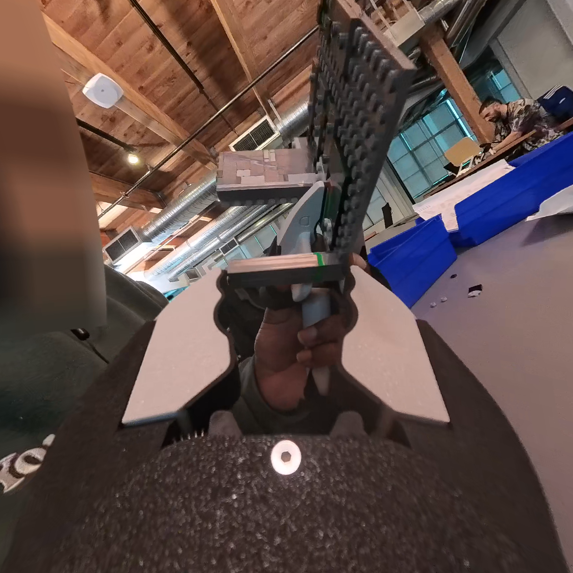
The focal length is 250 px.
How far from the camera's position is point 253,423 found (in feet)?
0.83

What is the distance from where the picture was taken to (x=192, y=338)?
0.268 feet

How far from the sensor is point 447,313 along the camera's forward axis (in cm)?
34.9

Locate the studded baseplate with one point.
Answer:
(351, 124)

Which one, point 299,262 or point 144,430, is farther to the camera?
point 299,262

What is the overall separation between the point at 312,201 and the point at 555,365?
0.725ft

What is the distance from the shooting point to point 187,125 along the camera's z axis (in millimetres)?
3505

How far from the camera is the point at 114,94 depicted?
212.2 cm

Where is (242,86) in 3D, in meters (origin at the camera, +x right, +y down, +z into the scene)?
(-0.616, -2.791, 3.393)

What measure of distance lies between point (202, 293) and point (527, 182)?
0.69m

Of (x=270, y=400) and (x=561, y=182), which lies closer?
(x=270, y=400)

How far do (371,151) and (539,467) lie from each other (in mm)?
192

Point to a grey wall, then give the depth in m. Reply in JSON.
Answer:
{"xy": [262, 178], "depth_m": 0.169}

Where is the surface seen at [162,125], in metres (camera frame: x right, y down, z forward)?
(-1.446, -1.872, 2.840)

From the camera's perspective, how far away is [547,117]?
2.73 metres

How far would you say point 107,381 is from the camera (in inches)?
2.70

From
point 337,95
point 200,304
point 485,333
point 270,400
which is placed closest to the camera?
point 200,304

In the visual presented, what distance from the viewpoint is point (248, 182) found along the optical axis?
6.59 inches

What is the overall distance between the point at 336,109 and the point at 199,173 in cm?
494.3
